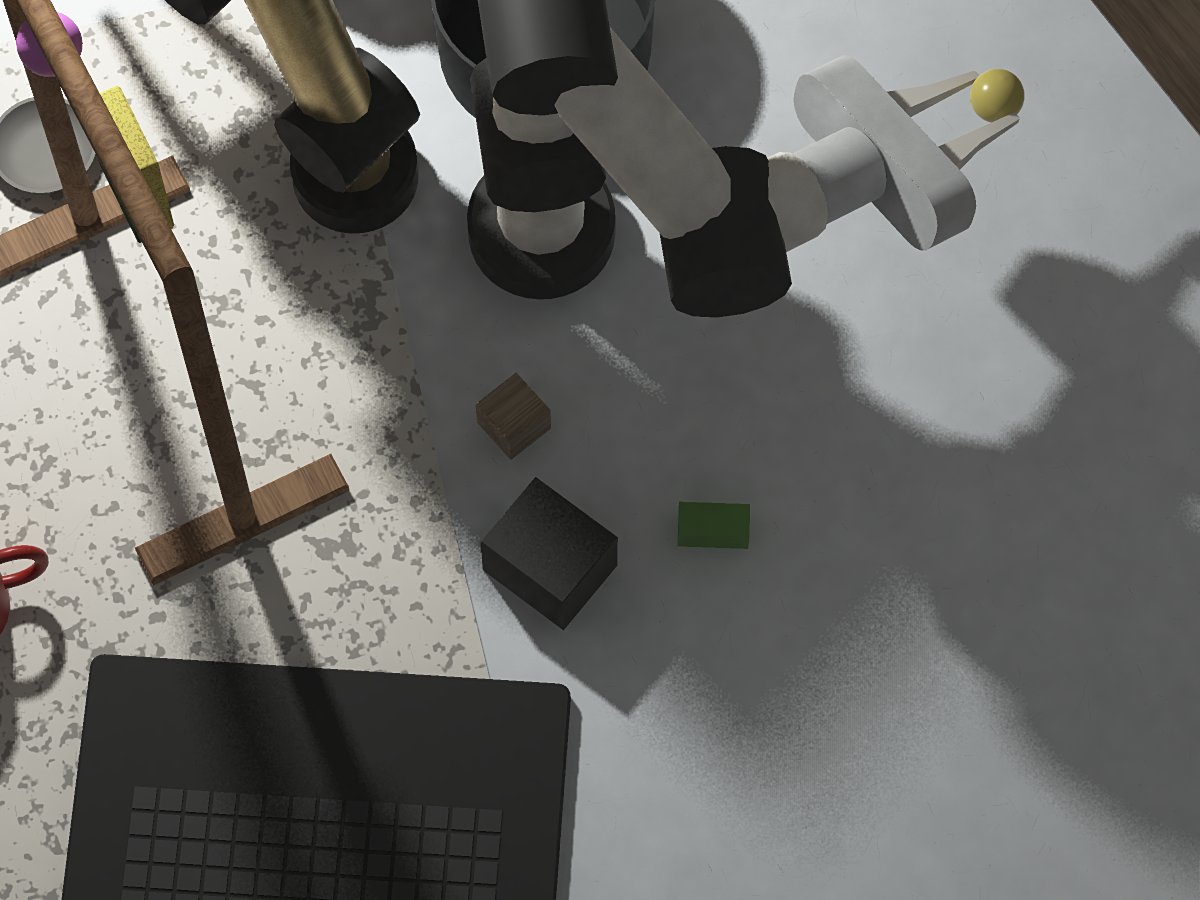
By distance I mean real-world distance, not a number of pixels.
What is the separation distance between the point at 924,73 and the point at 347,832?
745 millimetres

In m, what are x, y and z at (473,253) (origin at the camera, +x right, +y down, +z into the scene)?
(-0.095, -0.148, 2.813)

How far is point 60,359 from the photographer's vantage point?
2794 millimetres

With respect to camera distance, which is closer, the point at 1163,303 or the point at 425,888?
the point at 425,888

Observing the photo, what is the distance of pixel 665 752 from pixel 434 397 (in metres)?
0.324

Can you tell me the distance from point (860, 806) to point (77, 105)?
2.513 ft

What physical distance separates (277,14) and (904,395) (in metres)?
0.552

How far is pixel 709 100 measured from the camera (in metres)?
2.873

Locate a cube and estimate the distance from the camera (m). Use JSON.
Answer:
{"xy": [513, 416], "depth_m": 2.737}

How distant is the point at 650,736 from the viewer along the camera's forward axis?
2.690 m

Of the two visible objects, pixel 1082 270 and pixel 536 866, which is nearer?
pixel 536 866

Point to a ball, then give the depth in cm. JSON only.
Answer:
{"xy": [996, 94], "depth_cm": 270.4}

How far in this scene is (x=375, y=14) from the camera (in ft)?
9.515

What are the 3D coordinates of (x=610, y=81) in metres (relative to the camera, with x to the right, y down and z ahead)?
(0.007, -0.248, 2.507)

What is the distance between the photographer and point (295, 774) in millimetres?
2666

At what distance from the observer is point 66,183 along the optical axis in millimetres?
2751

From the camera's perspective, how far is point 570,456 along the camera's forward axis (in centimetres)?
276.7

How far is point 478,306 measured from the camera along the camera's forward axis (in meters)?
2.811
